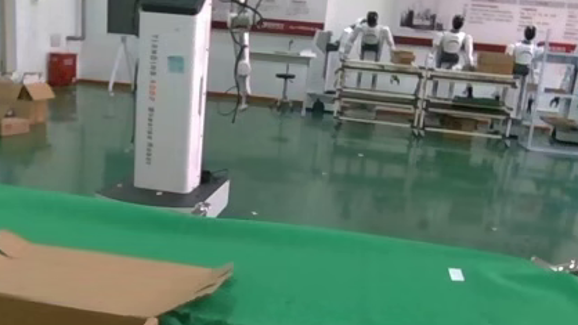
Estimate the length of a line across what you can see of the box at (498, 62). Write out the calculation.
Real size ~ 36.8 cm
Edges: (477, 60), (513, 65)
Size in pixels = sqrt((513 - 477)**2 + (65 - 60)**2) = 36 px
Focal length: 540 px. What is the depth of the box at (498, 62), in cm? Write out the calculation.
Distance from the camera = focal length * real size / size in pixels = 540 * 36.8 / 36 = 552.0 cm
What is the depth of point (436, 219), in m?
3.47
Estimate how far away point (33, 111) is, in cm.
510.3
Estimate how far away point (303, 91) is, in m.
6.57
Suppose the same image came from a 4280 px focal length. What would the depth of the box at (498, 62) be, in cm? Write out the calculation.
Distance from the camera = focal length * real size / size in pixels = 4280 * 36.8 / 36 = 4375.1 cm
